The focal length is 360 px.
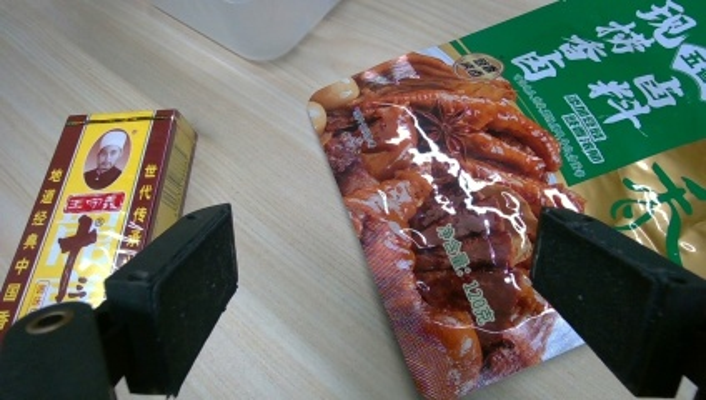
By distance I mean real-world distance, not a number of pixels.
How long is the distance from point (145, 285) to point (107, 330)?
0.012m

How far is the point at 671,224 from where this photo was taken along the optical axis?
15.4 cm

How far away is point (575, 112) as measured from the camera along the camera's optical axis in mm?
173

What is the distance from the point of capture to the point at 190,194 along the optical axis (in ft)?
0.612

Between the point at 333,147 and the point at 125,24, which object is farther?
the point at 125,24

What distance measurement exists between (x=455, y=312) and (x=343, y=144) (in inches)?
3.75

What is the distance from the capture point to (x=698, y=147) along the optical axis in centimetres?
16.6

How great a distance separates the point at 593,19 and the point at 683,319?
0.202m

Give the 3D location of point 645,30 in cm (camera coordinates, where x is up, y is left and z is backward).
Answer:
(9.1, -15.8, -19.4)

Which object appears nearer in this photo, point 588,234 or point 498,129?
point 588,234

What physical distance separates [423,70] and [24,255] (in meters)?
0.207

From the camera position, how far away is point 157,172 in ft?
0.545

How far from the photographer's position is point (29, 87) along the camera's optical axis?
22.9 centimetres

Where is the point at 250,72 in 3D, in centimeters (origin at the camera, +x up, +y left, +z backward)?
(7.6, 6.1, -21.6)

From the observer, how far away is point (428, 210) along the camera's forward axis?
162mm

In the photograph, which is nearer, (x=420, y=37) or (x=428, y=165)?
(x=428, y=165)

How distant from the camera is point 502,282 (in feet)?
0.486

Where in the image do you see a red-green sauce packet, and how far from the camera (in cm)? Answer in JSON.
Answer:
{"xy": [500, 167], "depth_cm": 16.5}

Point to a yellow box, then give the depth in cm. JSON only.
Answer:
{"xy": [90, 200], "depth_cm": 16.3}
